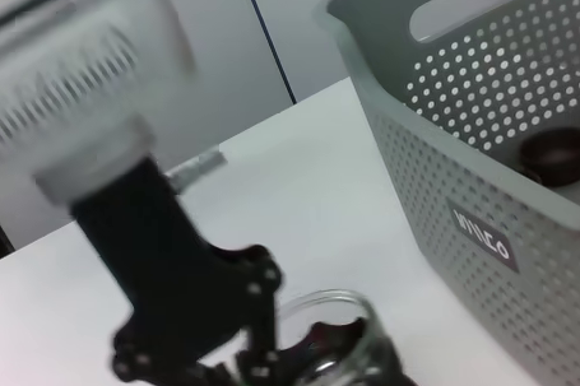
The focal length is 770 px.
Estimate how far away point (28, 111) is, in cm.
29.2
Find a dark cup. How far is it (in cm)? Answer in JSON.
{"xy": [557, 153], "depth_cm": 55.6}
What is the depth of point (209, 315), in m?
0.353
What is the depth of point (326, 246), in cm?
59.4
